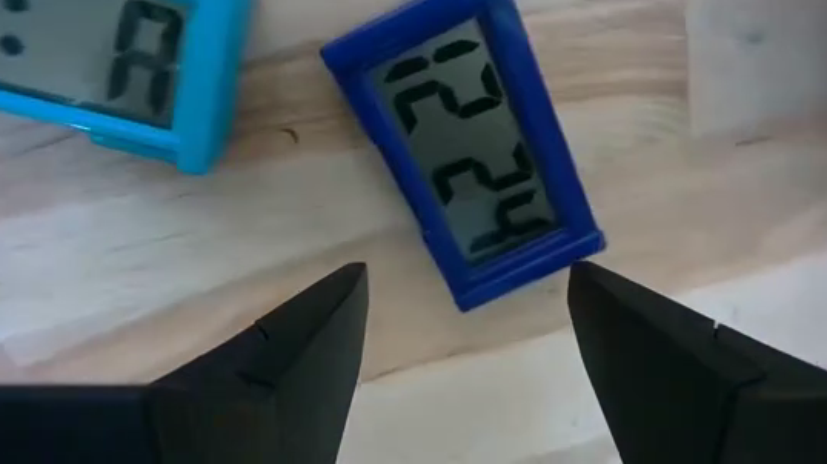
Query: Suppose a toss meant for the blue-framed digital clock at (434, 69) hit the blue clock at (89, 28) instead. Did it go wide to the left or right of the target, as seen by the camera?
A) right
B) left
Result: B) left
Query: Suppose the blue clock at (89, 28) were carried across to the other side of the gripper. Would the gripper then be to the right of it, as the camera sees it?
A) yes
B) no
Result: B) no
